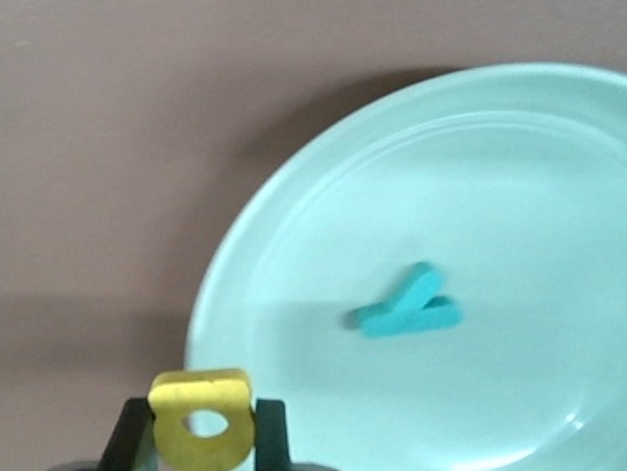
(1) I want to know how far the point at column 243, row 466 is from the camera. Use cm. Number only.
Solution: 22.3
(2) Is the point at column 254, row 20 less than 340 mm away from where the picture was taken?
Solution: yes
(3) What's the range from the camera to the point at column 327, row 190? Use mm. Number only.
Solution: 205
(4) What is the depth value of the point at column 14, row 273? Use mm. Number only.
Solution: 208
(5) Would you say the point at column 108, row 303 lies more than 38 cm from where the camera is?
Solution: no
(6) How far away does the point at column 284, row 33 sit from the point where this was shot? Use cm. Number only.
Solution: 19.3
